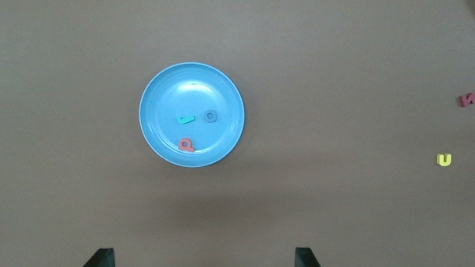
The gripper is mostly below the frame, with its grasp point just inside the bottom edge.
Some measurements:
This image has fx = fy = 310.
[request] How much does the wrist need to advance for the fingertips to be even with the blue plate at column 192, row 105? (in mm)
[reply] 430 millimetres
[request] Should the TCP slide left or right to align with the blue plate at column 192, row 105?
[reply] left
